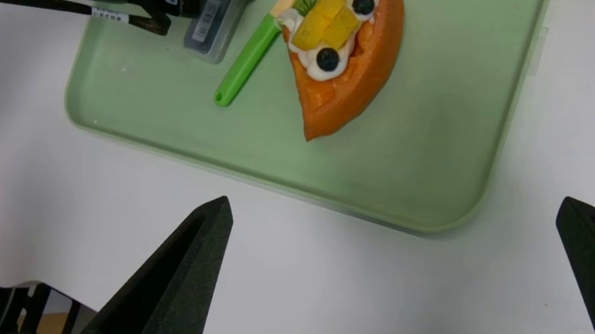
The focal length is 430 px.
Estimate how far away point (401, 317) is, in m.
0.265
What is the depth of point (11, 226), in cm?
40.6
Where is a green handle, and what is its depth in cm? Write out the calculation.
Location: (263, 37)
Edge pixels: (217, 104), (275, 18)
Apparent size = √((275 - 217)² + (104 - 18)²) = 104 px
True size ≈ 7.7 cm
Depth = focal length · true size / apparent size = 430 · 7.7 / 104 = 31.8 cm
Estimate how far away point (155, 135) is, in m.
0.352
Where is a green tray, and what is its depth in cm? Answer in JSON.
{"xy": [397, 168], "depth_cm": 27.6}
